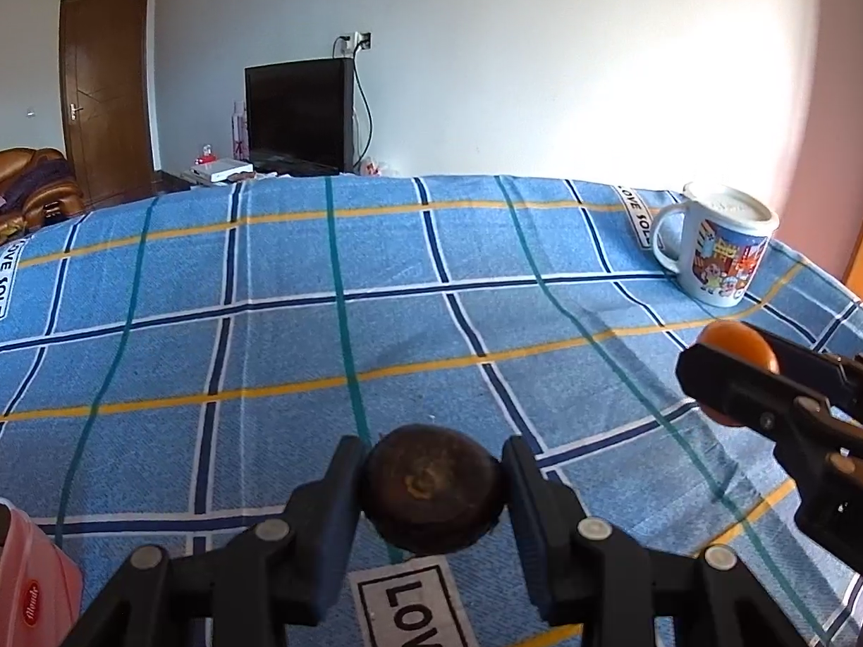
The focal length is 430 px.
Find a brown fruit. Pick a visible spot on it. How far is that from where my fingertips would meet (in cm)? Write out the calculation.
Where the fingertips would meet: at (432, 451), depth ≈ 13.1 cm
Brown fruit: at (432, 488), depth ≈ 10.0 cm
Forward = object depth - fingertip depth = 10.0 - 13.1 = -3.1 cm
Right of the fingertips ≈ 0.0 cm
Down from the fingertips ≈ 0.1 cm
Total distance = sqrt(forward^2 + right^2 + down^2) = sqrt((-3.1)^2 + 0.0^2 + 0.1^2) = 3.1 cm
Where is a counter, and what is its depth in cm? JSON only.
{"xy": [276, 352], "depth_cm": 24.4}
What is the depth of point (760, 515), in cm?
15.4
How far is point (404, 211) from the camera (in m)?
0.337
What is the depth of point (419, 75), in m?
1.285
